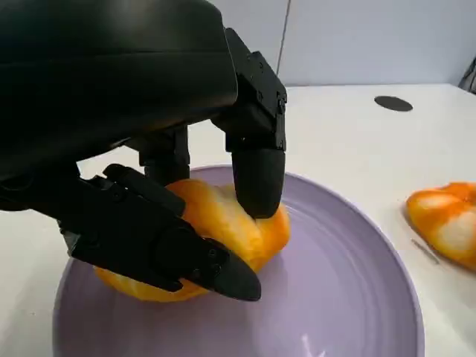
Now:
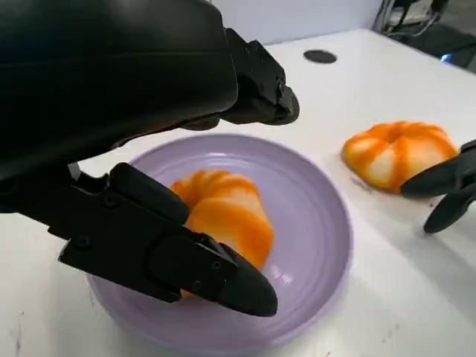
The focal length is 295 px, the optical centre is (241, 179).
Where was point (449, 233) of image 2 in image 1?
out of view
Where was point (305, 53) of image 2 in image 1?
[375, 99]
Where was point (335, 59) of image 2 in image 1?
[410, 108]
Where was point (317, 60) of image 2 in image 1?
[389, 107]
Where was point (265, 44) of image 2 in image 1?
[334, 85]
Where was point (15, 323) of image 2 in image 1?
out of view
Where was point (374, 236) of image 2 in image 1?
[437, 323]
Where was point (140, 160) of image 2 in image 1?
hidden
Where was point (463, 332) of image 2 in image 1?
out of view
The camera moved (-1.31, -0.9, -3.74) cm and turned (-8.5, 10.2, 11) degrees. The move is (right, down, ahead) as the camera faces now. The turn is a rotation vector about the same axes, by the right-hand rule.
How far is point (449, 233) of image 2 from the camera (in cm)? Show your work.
Match in image 1: out of view, so can't triangulate
Estimated depth ~ 24.7 cm
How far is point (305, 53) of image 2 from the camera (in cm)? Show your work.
Match in image 1: (375, 99)
Lens distortion: small
Corrected for the turn = (375, 99) rotated by (8.5, -10.2, -11) degrees = (300, 36)
Parallax in y = 36 - 53 = -17 px
Pixels from centre = 36 - 179 = -143 px
Depth = (focal length * move down - pixels from centre * move ahead) / parallax = (295 * (-0.9) - (-143) * (-3.74)) / (-17) = (-265.5 - 534.82) / (-17) = -800.32 / (-17) = 47.1 cm
